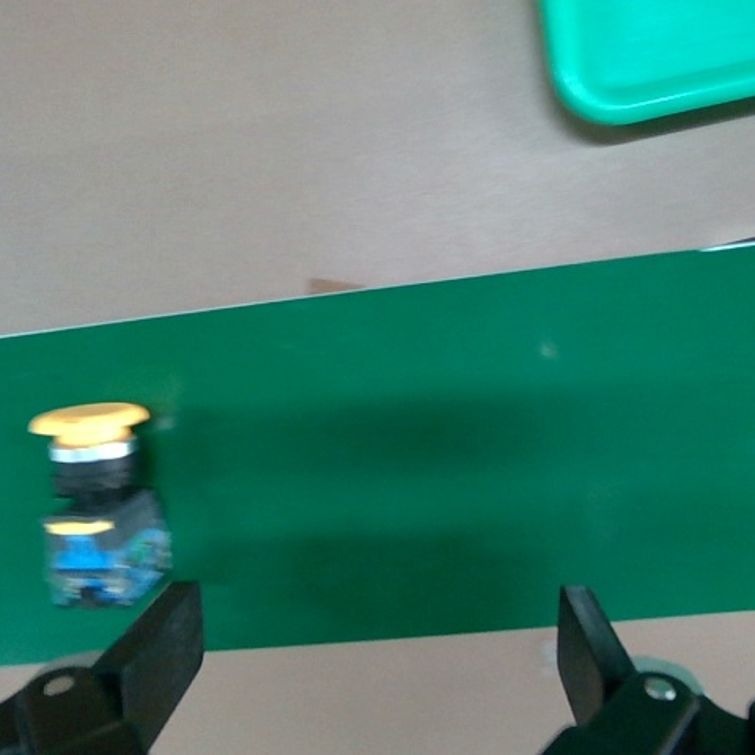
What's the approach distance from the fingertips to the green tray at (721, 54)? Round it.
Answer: 14 cm.
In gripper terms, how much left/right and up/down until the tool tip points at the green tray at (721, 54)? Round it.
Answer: 15 cm right, then 20 cm up.
